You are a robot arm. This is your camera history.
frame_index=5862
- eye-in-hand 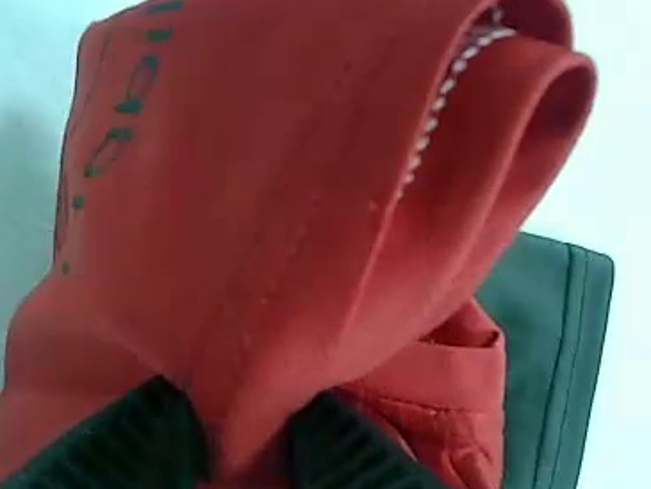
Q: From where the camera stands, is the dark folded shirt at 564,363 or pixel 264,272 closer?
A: pixel 264,272
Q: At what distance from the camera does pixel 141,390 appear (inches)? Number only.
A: 4.6
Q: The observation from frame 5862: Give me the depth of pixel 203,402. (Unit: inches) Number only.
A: 4.6
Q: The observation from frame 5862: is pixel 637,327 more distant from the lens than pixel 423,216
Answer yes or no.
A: Yes
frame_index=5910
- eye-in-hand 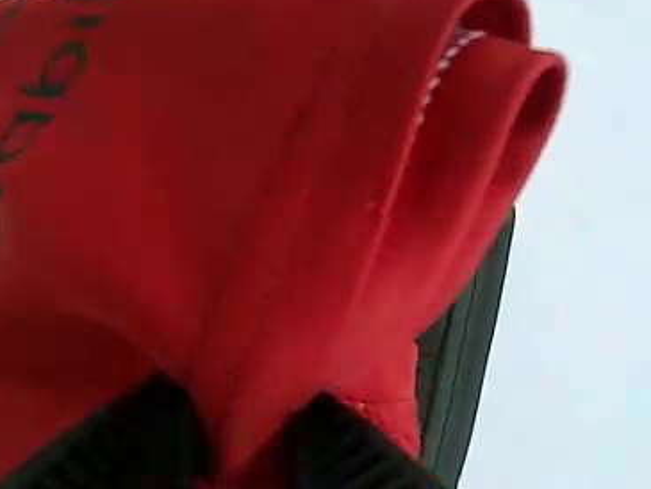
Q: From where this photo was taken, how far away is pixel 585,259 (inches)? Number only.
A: 12.2
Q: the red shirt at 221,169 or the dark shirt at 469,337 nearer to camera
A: red shirt
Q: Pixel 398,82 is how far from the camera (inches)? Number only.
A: 4.4
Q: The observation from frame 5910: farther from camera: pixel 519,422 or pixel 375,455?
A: pixel 519,422
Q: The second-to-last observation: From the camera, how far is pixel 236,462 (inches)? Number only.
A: 4.7
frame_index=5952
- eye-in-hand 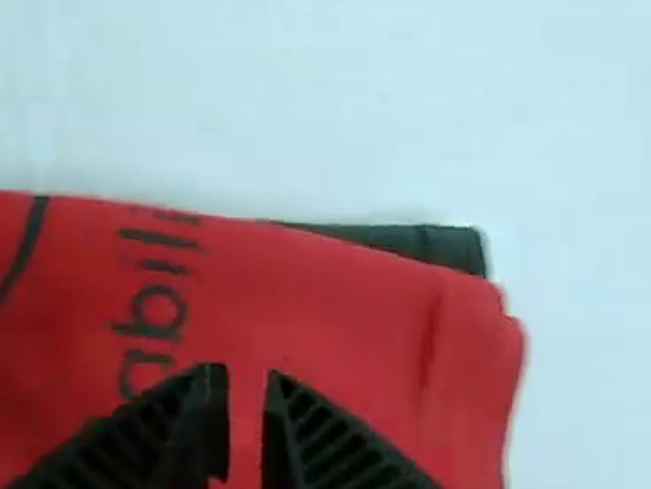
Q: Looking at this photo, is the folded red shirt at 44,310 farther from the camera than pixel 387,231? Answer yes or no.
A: No
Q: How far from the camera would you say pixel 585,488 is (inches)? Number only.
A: 9.2
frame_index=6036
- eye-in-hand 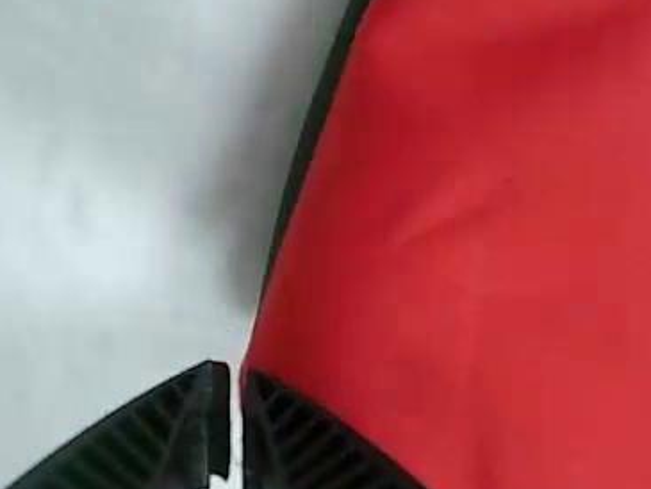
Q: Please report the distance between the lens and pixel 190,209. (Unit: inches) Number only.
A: 5.8
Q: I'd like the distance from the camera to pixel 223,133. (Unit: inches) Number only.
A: 5.6
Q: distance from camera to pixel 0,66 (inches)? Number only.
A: 5.4
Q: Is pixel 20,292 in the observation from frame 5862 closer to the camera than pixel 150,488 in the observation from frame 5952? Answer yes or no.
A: No
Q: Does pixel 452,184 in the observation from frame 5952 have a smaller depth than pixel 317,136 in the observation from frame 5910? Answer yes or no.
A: No
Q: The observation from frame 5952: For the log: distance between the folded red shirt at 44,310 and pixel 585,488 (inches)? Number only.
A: 6.2
